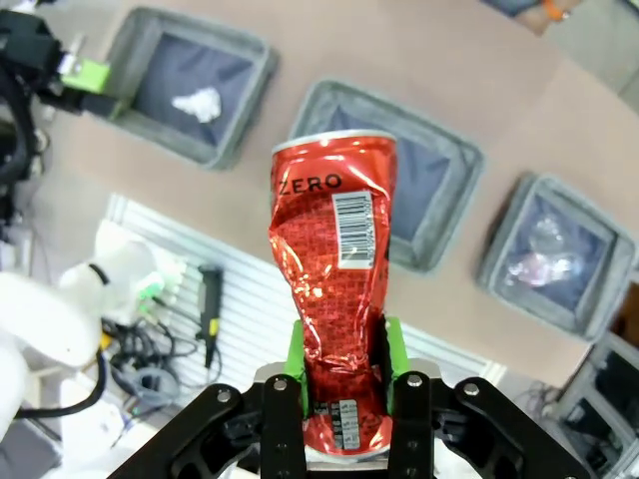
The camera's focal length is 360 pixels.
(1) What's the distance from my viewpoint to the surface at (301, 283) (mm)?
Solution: The depth is 118 millimetres.
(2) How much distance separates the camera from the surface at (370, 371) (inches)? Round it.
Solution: Looks like 5 inches.
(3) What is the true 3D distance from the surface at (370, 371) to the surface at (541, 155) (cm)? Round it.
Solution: It's about 62 centimetres.
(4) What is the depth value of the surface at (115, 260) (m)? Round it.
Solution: 0.69 metres, roughly.
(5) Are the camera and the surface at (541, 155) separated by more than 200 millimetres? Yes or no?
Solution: Yes.
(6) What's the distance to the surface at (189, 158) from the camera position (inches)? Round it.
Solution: The camera is 22 inches from the surface at (189, 158).
